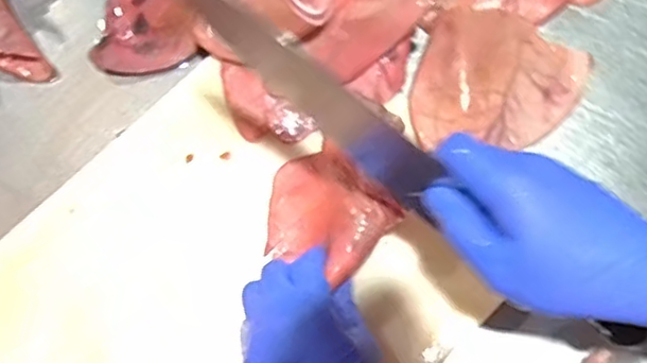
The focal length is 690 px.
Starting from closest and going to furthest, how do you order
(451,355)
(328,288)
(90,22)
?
1. (328,288)
2. (451,355)
3. (90,22)

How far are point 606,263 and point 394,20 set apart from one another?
0.815 ft

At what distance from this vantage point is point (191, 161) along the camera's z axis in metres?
0.54

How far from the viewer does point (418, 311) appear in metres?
0.50

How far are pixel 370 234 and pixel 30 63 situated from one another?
13.20 inches

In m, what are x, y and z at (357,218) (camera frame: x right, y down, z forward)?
(0.023, 0.025, 0.470)

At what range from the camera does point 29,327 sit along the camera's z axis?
50.8cm

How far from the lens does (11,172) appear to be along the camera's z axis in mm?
577

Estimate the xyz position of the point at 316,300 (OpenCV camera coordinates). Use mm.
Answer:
(-4, 74, 425)

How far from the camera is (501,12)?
1.813ft

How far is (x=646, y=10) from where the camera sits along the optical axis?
575 mm

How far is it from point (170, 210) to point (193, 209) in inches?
0.71

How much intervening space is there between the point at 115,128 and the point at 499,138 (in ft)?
1.04

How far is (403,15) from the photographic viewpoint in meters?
0.51

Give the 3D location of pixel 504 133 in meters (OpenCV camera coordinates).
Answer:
(0.141, -0.038, 0.538)

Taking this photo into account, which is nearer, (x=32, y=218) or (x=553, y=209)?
(x=553, y=209)

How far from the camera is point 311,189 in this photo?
513 millimetres

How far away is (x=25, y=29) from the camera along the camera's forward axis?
1.988 ft

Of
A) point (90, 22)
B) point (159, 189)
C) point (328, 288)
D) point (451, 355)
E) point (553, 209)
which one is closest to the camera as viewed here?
point (553, 209)

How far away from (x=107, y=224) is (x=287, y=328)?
0.636 ft

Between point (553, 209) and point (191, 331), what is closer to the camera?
point (553, 209)

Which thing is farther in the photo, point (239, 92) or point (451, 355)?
point (239, 92)
